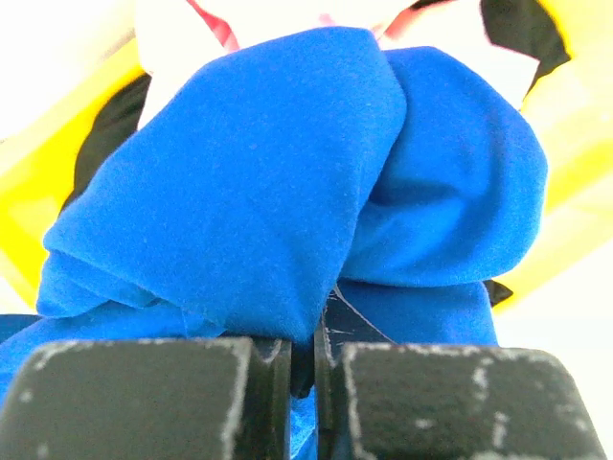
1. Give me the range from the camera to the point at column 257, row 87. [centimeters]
~9.7 centimeters
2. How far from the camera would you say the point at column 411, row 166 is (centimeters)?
~11.5 centimeters
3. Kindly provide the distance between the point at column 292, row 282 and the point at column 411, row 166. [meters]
~0.057 meters
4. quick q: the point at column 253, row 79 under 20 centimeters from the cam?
Yes
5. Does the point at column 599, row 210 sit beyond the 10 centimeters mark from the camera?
Yes
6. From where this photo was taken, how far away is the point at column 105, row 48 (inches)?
~9.5 inches
